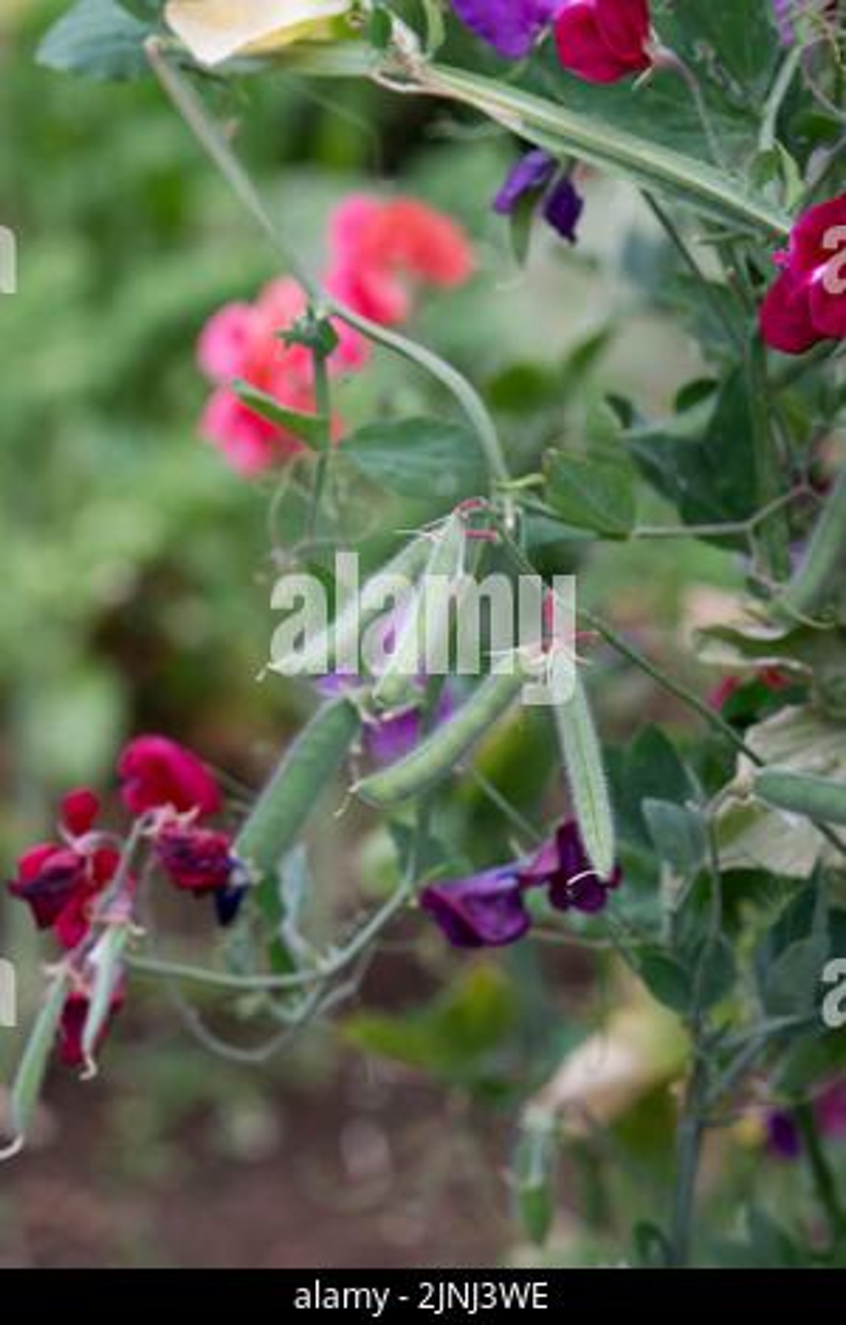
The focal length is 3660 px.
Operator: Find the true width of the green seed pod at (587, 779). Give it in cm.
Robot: Roughly 0.9 centimeters.
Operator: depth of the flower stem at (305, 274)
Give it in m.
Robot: The depth is 0.943 meters.
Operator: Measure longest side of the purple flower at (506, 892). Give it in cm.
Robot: close to 5.2 centimeters
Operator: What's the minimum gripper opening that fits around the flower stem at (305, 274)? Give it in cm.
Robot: I'd estimate 0.3 centimeters.
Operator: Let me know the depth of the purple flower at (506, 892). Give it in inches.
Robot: About 39.0 inches from the camera.
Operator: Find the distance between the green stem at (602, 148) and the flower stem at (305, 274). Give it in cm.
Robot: Somewhere around 9.3 centimeters.
